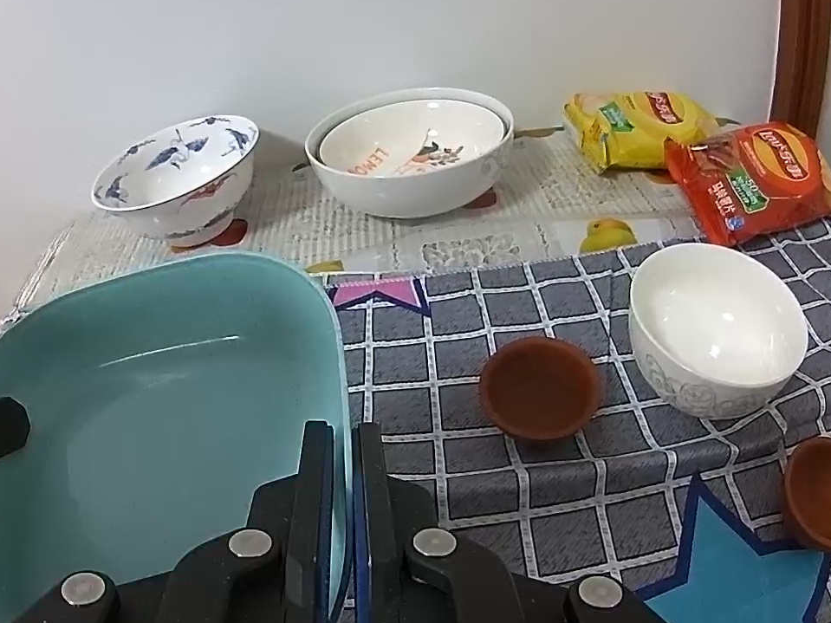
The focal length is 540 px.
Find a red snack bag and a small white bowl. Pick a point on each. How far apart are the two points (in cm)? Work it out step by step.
Red snack bag: pixel (761, 178), depth ~ 34.7 cm
Small white bowl: pixel (418, 135), depth ~ 54.9 cm
Offset in the image plane ~ 28.8 cm
Depth offset = 54.9 - 34.7 = 20.2 cm
Distance = sqrt(offset in the image plane**2 + depth offset**2) = sqrt(28.8**2 + 20.2**2) = 35.2 cm
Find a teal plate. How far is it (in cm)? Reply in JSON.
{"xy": [168, 390], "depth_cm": 18.3}
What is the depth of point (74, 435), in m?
0.170
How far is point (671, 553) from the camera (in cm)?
21.9
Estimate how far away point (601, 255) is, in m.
0.389
